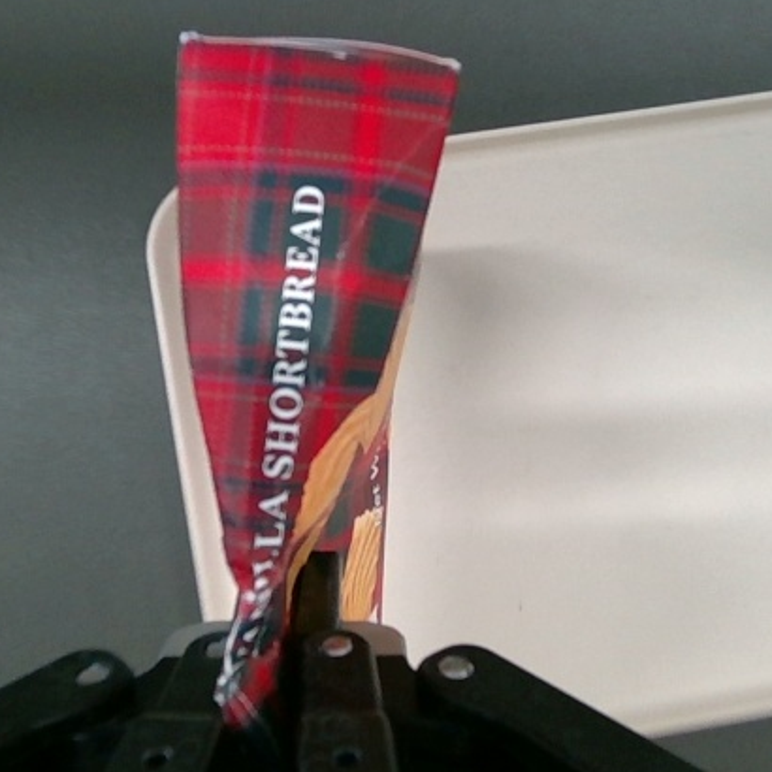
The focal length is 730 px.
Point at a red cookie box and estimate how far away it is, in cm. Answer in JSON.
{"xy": [300, 360], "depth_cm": 11.0}
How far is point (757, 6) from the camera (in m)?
0.32
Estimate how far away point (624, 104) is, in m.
0.32
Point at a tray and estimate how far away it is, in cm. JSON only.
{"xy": [678, 417], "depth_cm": 31.6}
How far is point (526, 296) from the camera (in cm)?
31.5
